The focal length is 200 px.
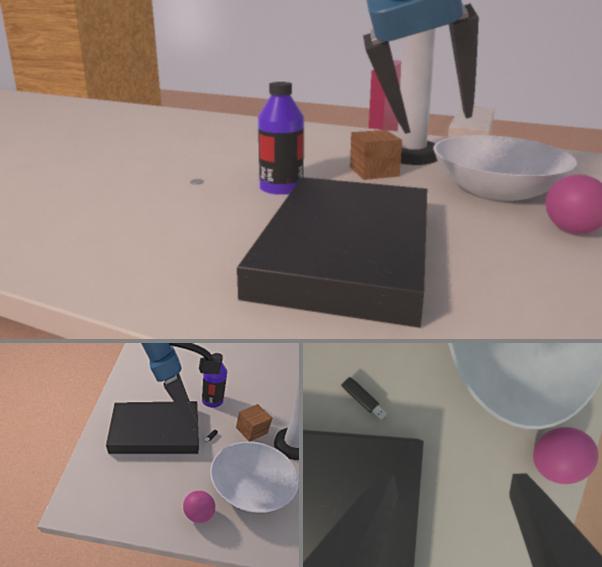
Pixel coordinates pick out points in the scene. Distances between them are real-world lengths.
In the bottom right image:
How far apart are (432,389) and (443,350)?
4.2cm

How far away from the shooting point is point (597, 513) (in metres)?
1.625

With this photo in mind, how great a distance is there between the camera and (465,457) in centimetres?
23.7

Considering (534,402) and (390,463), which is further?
(534,402)

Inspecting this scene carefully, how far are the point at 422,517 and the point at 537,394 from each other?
19.5 centimetres

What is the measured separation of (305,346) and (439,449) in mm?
152

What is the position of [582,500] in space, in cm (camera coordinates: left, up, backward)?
(-99.4, -34.7, -155.1)

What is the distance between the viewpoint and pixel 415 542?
197 mm

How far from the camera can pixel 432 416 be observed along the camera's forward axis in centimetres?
21.9

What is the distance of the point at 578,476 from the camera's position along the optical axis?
21.2 cm

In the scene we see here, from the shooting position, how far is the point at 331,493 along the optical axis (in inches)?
6.65

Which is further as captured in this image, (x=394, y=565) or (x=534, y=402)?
(x=534, y=402)

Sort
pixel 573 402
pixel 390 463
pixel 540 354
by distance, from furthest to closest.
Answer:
pixel 540 354 > pixel 573 402 > pixel 390 463

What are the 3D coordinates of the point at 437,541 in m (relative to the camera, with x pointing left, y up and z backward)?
(0.018, -0.104, -0.242)

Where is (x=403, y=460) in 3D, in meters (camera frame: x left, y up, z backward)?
(0.044, -0.005, -0.183)

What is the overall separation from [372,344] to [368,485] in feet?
0.433

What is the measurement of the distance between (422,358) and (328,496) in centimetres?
15.6

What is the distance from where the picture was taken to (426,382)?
21.2 cm

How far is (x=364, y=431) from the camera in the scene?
201 mm

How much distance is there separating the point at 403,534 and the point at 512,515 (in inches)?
5.79

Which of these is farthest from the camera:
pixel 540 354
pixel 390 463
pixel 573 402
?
pixel 540 354

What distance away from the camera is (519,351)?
23.4 cm
